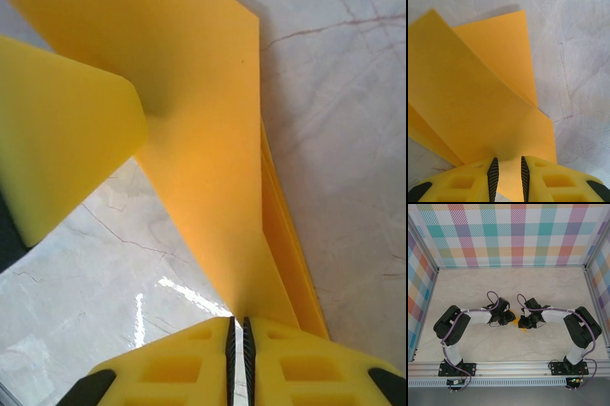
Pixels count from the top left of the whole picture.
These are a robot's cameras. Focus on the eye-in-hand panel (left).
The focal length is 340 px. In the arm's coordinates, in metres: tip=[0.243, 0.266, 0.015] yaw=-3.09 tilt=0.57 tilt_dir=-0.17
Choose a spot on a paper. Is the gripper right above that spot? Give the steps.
Paper: at (205, 154)
Going straight down, the gripper lands at: (248, 324)
Offset right in the image ~ -0.013 m
Offset up in the image ~ 0.048 m
Image right, in the arm's axes = (cos(yaw), sin(yaw)) = (cos(-3.09), sin(-3.09)) = (-0.999, -0.052)
Image up, in the arm's axes = (-sin(yaw), cos(yaw)) = (0.052, -0.999)
Move = offset right * image right + offset up * image up = -0.013 * (-0.999, -0.052) + 0.048 * (0.052, -0.999) = (0.015, -0.047) m
Target = tip + move = (0.243, 0.266) + (0.015, -0.047) = (0.258, 0.219) m
Distance to move = sqrt(0.015**2 + (-0.047)**2) = 0.049 m
Lined up (within 0.02 m)? 0.049 >= 0.02, so no
